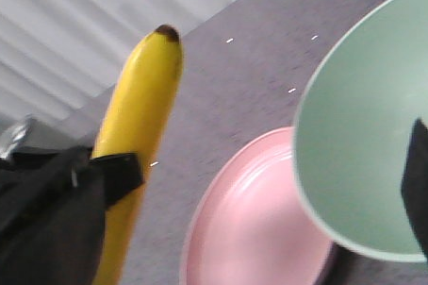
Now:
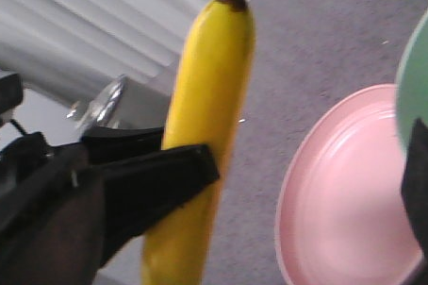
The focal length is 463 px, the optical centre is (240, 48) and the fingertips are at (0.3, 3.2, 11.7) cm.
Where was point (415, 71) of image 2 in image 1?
[312, 104]
